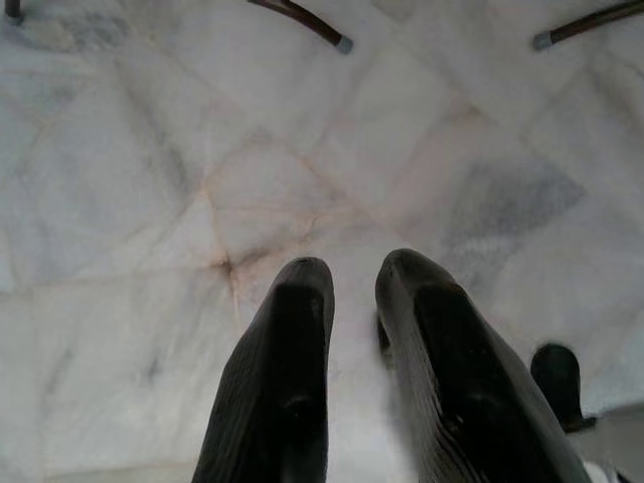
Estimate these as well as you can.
Measure point (486, 174) to the marble floor at (152, 201), straight line. I need it in centimeters.
Answer:
Roughly 55.3 cm in a straight line.
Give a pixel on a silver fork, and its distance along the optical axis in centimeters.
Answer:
I can't tell, because I don't see any silver fork.
Give me the range from the camera to point (257, 121). I need it in centimeters.
Answer:
Somewhere near 68.9 cm.
